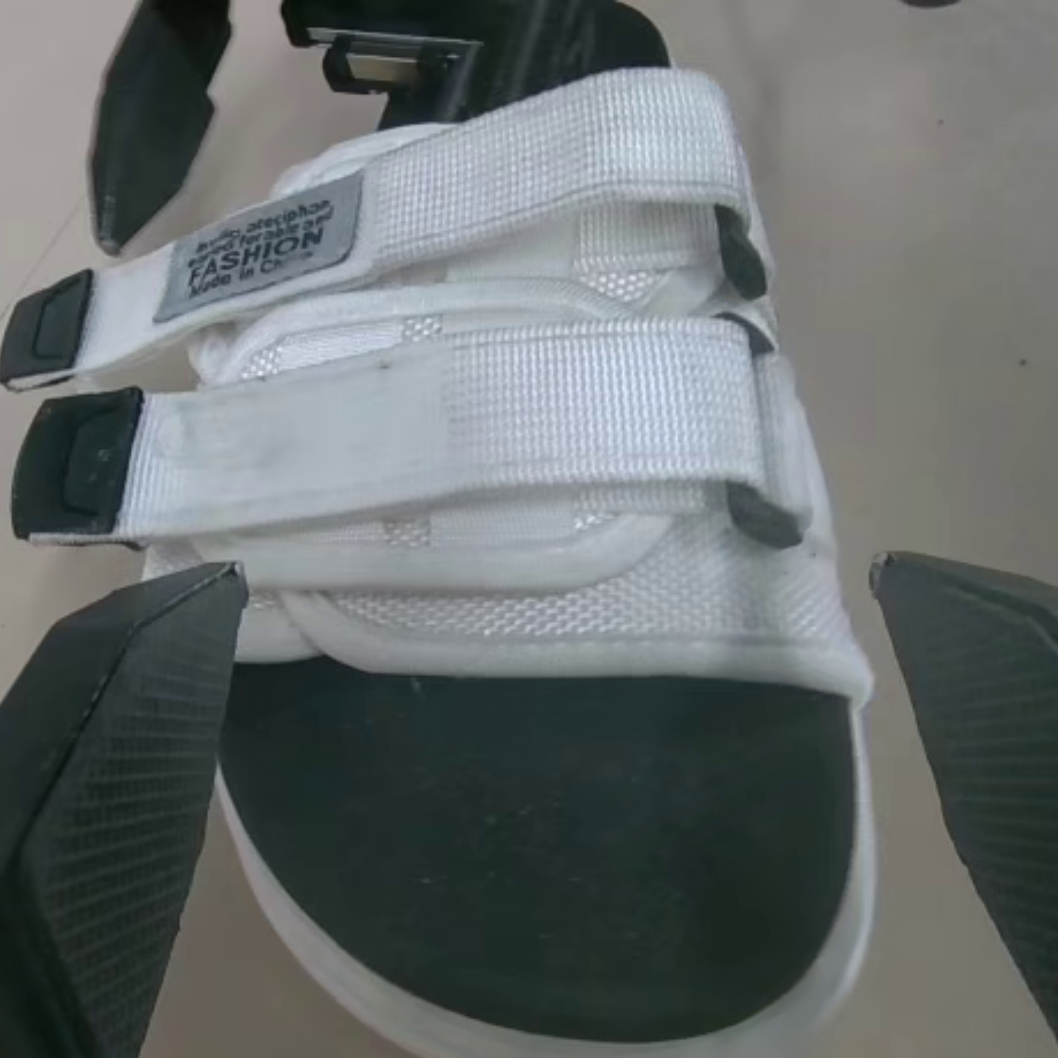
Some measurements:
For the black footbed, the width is 1.5 inches.
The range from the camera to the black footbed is 4.1 inches.
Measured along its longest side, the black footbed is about 2.8 inches.
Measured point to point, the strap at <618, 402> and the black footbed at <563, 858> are 2.1 inches apart.
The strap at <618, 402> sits 4.2 inches from the camera.
